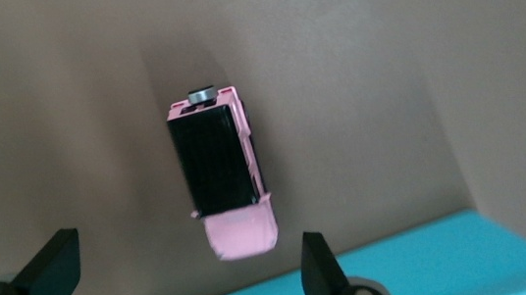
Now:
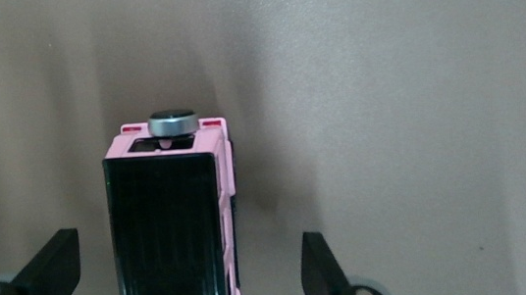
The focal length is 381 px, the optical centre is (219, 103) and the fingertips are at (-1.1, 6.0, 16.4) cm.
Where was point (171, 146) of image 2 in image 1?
[204, 106]
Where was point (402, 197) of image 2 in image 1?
[363, 114]
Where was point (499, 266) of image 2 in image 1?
[440, 147]
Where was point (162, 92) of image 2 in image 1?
[191, 79]
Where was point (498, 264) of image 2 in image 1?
[439, 145]
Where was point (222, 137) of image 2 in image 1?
[233, 97]
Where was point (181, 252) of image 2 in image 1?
[221, 163]
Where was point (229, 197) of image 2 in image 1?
[246, 135]
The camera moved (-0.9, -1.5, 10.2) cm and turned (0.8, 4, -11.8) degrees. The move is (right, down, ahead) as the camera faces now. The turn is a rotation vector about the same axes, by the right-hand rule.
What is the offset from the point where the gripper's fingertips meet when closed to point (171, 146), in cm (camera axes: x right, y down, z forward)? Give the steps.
Same point in image 1: (204, 106)
Lens distortion: small
Without the rotation = (204, 106) rotated by (-0.8, -4, 11.8) degrees = (177, 105)
Shift in y = 105 - 146 = -41 px
Pixels from centre = 105 - 103 = 2 px
Depth = (focal length · move down - pixels from centre · move ahead) / shift = (381 · (-1.5) - 2 · 10.2) / (-41) = (-571.5 - 20.4) / (-41) = -591.9 / (-41) = 14.4 cm
Right of the camera = (x - centre x) · depth / focal length = (171 - 219) · 14.4 / 381 = -1.8 cm
Down from the camera = (y - centre y) · depth / focal length = (146 - 103) · 14.4 / 381 = 1.6 cm
Offset = (right, down, depth) - fingertips = (-1.8, 1.6, 14.4) - (-1.1, 6.0, 16.4) = (-0.7, -4.4, -2.0) cm
Between the fingers? no
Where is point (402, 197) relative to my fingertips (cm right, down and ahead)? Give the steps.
Same point in image 1: (363, 114)
Lens distortion: small
Without the rotation = (363, 114) rotated by (-0.8, -4, 11.8) degrees = (328, 145)
Shift in x = 328 - 402 = -74 px
Pixels from centre = 328 - 219 = 109 px
Depth = (focal length · move right - pixels from centre · move ahead) / shift = (381 · (-0.9) - 109 · 10.2) / (-74) = (-342.9 - 1111.8) / (-74) = -1454.7 / (-74) = 19.7 cm
Right of the camera = (x - centre x) · depth / focal length = (402 - 219) · 19.7 / 381 = 9.5 cm
Down from the camera = (y - centre y) · depth / focal length = (197 - 103) · 19.7 / 381 = 4.9 cm
Offset = (right, down, depth) - fingertips = (9.5, 4.9, 19.7) - (-1.1, 6.0, 16.4) = (10.6, -1.1, 3.3) cm
Between the fingers? no
